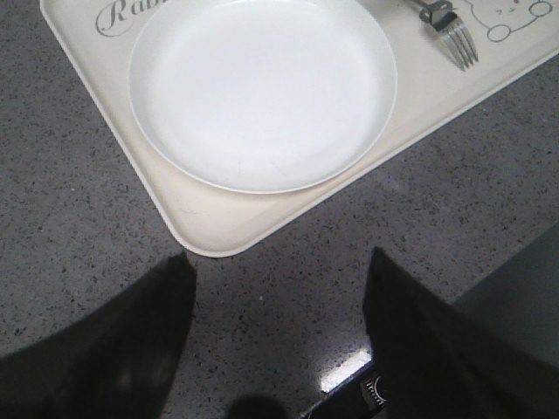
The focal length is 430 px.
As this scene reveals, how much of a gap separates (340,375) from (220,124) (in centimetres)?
17.9

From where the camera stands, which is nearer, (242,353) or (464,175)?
(242,353)

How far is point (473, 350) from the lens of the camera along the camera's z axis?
0.244 feet

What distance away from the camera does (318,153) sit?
0.964 feet

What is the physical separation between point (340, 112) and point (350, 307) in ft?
0.445

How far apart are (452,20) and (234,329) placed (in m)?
0.269

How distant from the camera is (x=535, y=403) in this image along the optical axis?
0.061 meters

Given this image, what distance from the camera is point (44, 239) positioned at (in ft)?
0.888

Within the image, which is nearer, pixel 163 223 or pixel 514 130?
pixel 163 223

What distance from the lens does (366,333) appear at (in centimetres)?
25.0

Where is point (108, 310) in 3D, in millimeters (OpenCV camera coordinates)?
(-34, 24, 86)

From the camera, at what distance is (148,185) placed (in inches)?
10.82

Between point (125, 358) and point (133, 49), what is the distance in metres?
0.266

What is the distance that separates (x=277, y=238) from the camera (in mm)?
273

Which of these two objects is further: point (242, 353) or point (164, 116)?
point (164, 116)

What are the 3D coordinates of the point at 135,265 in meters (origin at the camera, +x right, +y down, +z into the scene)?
(-0.089, 0.047, 0.265)

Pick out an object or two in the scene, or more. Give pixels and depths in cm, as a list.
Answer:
- dark speckled counter [79,227]: 27.4 cm

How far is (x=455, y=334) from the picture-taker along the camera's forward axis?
0.079 meters
